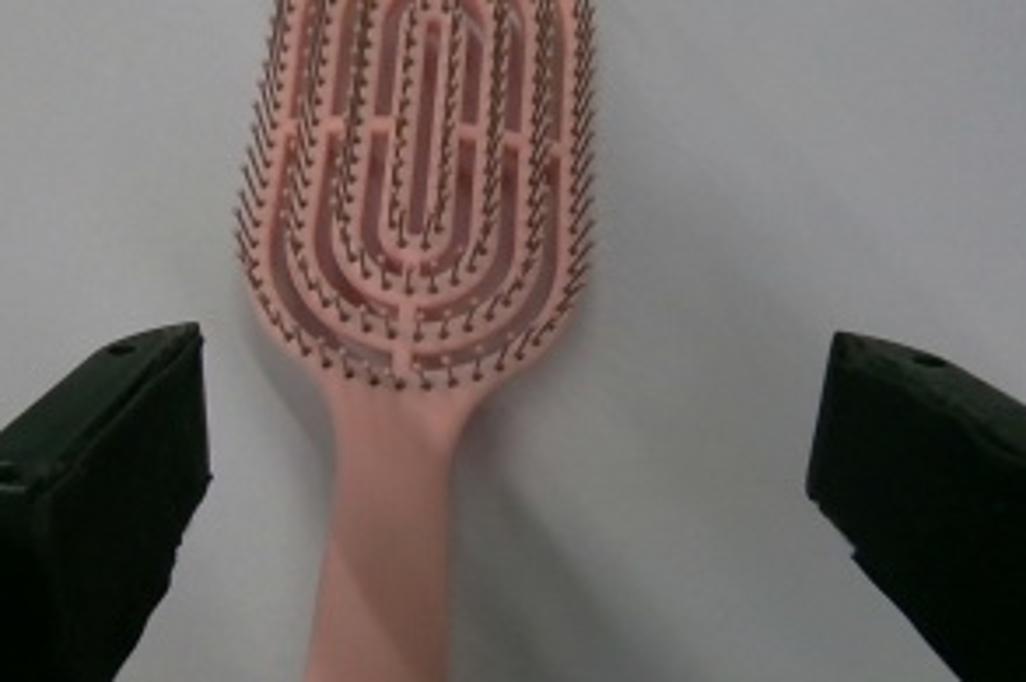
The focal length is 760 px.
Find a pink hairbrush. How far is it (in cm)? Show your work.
Pixel: (414, 225)
Edges: (257, 307), (569, 307)
Apparent span = 569 - 257 = 312 px
Real span ≈ 6.2 cm
Distance from the camera = focal length · real span / apparent span = 760 · 6.2 / 312 = 15.1 cm
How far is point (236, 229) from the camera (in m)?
0.168
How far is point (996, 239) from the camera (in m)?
0.174
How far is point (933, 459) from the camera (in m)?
0.075
